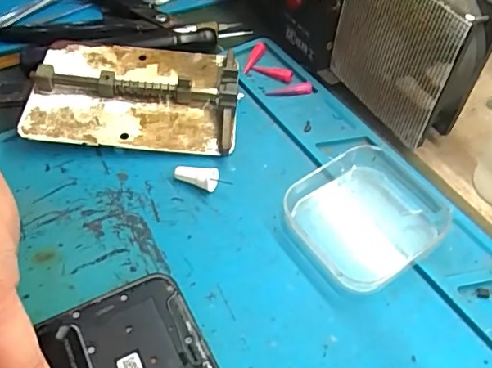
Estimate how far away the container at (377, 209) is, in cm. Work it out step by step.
Endpoints: (322, 165), (405, 268)
True size ≈ 6.5 cm
Apparent size = √((405 - 322)² + (268 - 165)²) = 132 px
Focal length ≈ 510 px
Distance = focal length · true size / apparent size = 510 · 6.5 / 132 = 25.1 cm
